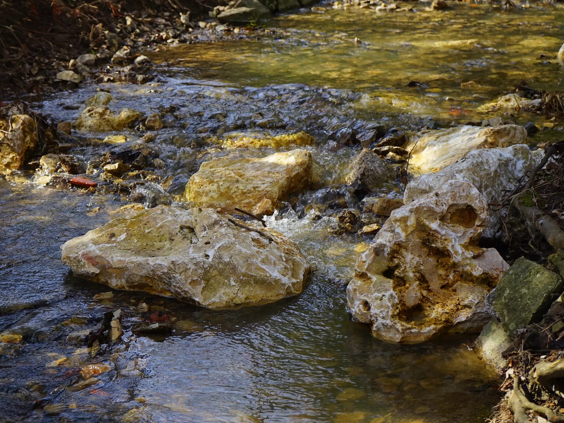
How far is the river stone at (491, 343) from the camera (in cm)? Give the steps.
Edge pixels: (477, 337), (506, 364)
True size ≈ 21.6 cm
Size in the image = √((506 - 477)² + (364 - 337)²) = 40 px
Focal length ≈ 670 px
Distance from the camera = focal length · true size / size in the image = 670 · 21.6 / 40 = 361.8 cm
